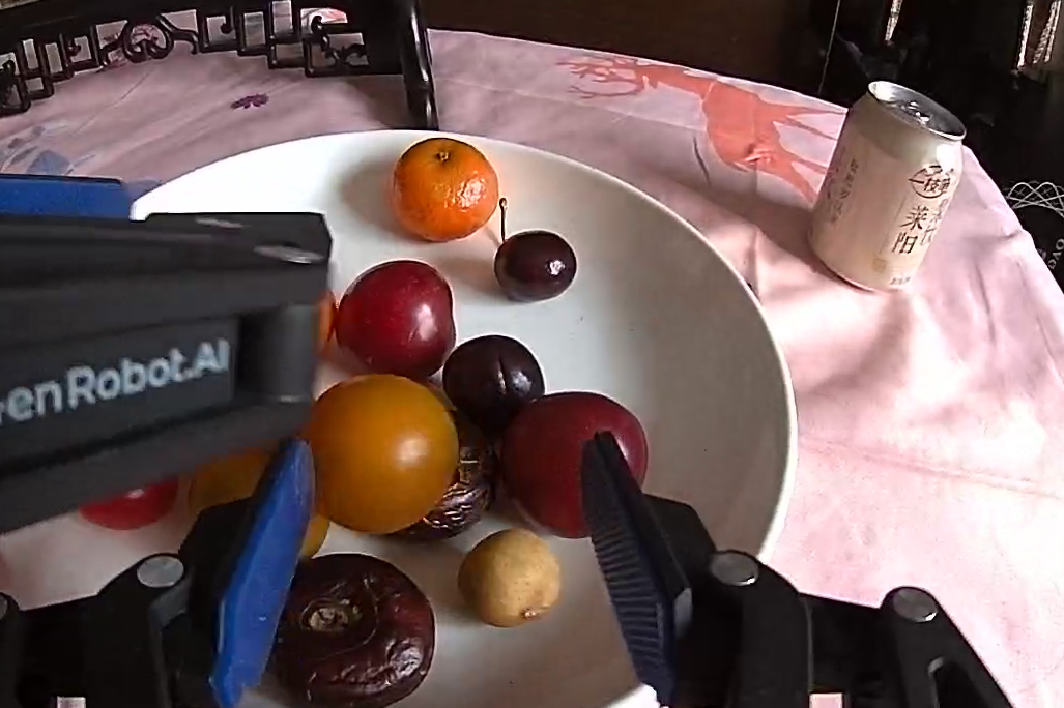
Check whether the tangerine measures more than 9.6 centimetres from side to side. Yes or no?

No.

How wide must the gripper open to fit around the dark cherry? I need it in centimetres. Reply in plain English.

3.1 centimetres or so.

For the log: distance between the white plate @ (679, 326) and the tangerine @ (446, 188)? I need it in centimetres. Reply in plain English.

Best guess: 10.5 centimetres.

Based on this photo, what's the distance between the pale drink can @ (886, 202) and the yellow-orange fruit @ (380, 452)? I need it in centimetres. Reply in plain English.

They're about 24.4 centimetres apart.

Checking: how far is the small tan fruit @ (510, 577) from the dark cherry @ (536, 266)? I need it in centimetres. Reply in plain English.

They're about 11.9 centimetres apart.

